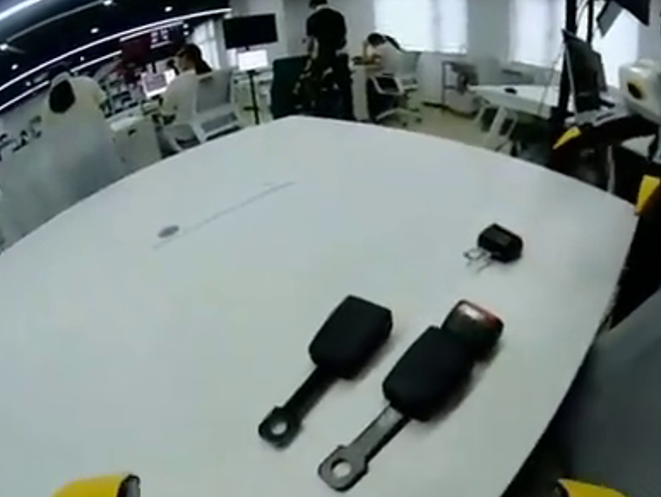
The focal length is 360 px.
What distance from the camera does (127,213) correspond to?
705mm

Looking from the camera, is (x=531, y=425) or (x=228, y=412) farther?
(x=228, y=412)

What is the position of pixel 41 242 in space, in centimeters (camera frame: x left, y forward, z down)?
(71.0, 69.0, -5.0)

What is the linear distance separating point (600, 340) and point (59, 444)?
1.904 feet

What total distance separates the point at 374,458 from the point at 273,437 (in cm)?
8.2

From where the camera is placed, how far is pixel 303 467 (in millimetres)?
238

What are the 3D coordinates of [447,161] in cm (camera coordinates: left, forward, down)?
(-24.8, 73.8, -19.2)

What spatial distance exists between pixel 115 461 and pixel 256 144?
871 millimetres

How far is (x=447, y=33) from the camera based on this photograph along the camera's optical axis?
154.86 inches

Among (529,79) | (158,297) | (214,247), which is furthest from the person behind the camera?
(529,79)

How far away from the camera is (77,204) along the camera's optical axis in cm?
85.1

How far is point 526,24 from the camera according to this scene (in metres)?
3.255

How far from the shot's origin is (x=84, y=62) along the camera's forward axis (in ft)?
13.255

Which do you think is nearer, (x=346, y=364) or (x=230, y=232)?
(x=346, y=364)

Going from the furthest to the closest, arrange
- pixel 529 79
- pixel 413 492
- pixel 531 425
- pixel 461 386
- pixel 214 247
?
pixel 529 79 → pixel 214 247 → pixel 461 386 → pixel 531 425 → pixel 413 492

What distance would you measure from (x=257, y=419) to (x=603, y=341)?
34.8 cm

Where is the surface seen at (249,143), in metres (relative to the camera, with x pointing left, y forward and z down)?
(0.232, 1.002, -0.309)

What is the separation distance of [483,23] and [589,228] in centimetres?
441.9

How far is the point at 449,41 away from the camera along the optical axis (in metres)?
3.965

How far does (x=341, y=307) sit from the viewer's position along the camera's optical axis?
0.342m

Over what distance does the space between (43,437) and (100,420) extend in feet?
0.281

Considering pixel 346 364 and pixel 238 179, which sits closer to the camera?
pixel 346 364

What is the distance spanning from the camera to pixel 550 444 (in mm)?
237
